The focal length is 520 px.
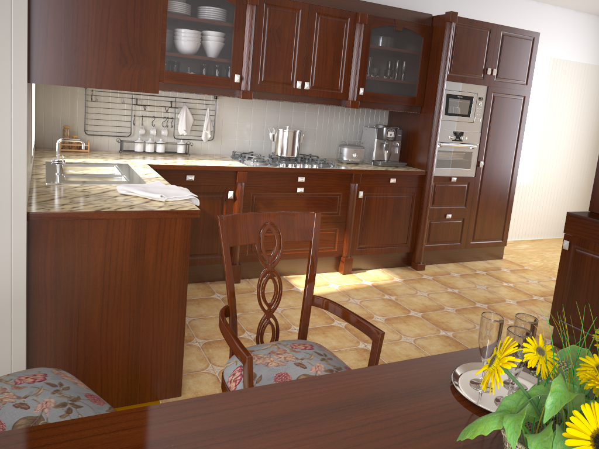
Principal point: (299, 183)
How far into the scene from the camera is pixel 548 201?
5.73 meters

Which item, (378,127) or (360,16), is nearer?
(360,16)

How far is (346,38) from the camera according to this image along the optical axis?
376cm

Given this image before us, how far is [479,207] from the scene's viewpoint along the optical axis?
4482 mm

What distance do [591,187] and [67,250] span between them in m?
5.92

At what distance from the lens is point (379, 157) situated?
13.8ft

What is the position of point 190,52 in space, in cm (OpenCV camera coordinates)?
(-69, -83, 329)

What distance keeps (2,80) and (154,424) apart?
1.27 metres

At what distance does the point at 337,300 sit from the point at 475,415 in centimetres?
251

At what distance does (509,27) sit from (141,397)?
3.85m

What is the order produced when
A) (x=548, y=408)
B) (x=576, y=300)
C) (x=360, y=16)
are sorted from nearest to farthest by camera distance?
(x=548, y=408)
(x=576, y=300)
(x=360, y=16)

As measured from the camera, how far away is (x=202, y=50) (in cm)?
332

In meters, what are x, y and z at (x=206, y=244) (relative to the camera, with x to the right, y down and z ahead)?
(-0.62, 0.41, 3.44)

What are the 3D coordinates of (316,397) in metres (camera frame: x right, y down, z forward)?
(0.03, 0.39, 0.93)

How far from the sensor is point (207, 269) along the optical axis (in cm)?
351

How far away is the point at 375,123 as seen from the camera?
454cm

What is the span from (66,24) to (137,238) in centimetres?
81

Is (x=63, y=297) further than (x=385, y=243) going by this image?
No

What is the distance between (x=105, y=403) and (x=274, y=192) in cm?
248

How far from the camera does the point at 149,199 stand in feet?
7.12

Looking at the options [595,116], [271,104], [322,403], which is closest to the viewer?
[322,403]

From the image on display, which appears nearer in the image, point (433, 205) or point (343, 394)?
point (343, 394)

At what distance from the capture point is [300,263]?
3.82m
